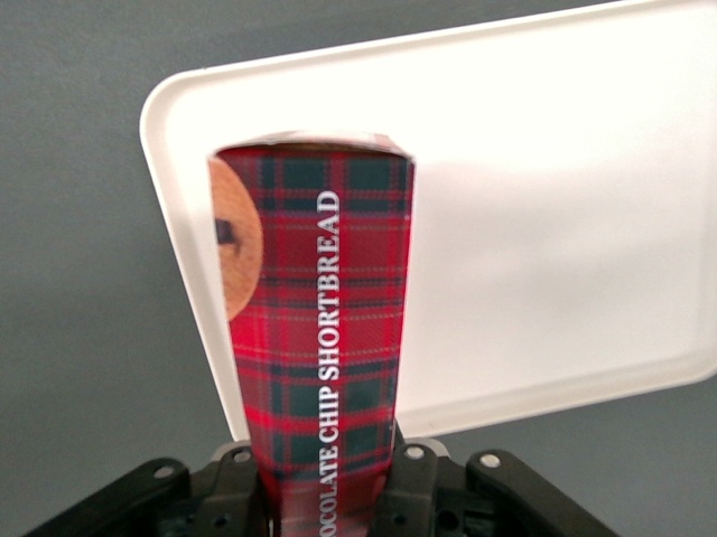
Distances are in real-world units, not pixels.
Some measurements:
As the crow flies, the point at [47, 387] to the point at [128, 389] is 5.4 cm.
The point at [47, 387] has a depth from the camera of 30.3 cm.
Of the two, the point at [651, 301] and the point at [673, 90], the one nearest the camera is the point at [673, 90].
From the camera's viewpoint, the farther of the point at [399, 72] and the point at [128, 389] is the point at [128, 389].
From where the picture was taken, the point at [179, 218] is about 27.4 cm away.
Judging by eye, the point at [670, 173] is 29.5 cm from the camera.
